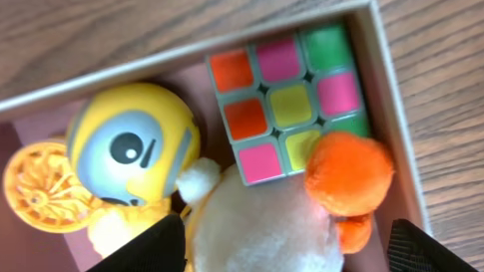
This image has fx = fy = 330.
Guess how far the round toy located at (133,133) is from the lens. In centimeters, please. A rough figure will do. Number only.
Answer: 13
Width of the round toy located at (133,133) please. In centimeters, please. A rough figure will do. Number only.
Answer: 5
